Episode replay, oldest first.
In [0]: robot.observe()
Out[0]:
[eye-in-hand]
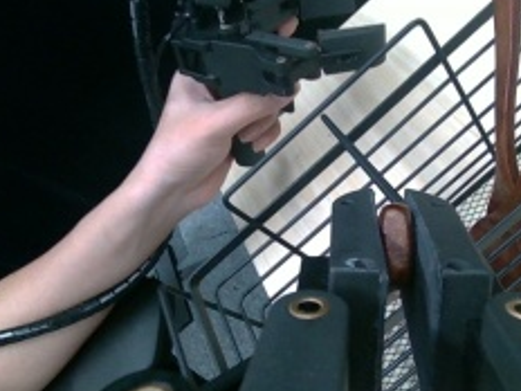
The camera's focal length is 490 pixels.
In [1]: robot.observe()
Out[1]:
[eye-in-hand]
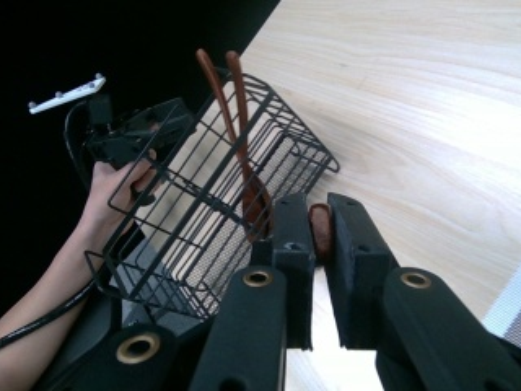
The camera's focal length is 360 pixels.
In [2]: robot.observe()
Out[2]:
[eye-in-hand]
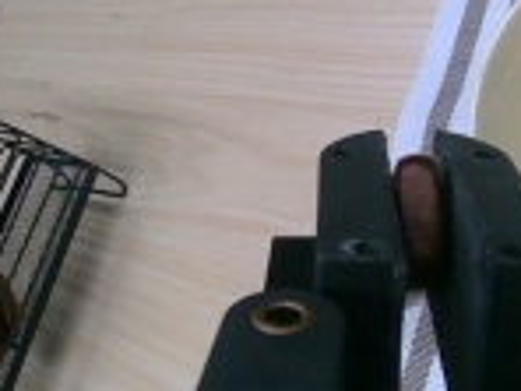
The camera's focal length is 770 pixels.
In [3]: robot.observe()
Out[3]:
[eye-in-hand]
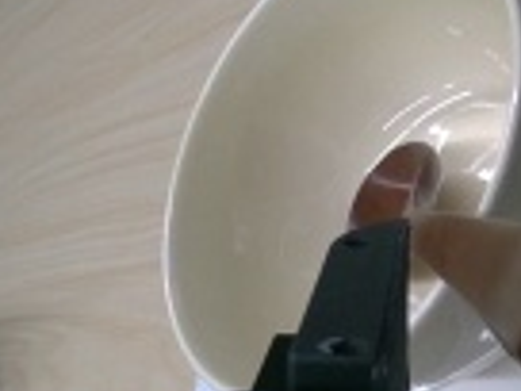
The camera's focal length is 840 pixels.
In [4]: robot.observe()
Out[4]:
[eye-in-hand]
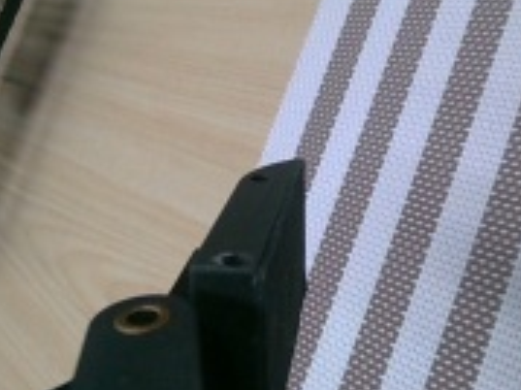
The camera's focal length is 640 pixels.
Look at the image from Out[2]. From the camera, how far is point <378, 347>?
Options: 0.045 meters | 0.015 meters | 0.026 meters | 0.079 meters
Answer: 0.079 meters
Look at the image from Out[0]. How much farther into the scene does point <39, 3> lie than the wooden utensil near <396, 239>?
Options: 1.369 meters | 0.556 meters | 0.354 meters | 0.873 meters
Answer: 0.873 meters
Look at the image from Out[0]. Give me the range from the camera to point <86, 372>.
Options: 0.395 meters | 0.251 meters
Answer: 0.395 meters
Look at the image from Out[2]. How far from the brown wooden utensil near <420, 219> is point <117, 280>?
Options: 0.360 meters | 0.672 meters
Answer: 0.360 meters
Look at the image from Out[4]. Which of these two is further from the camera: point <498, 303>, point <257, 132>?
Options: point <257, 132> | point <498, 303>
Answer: point <257, 132>
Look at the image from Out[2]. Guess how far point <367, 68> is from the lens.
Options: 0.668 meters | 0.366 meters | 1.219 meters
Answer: 0.366 meters
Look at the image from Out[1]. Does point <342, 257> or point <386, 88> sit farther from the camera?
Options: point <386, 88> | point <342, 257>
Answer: point <386, 88>
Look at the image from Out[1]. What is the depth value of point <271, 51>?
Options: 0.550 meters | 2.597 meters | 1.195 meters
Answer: 0.550 meters
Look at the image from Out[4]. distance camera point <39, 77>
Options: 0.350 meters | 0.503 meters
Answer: 0.350 meters
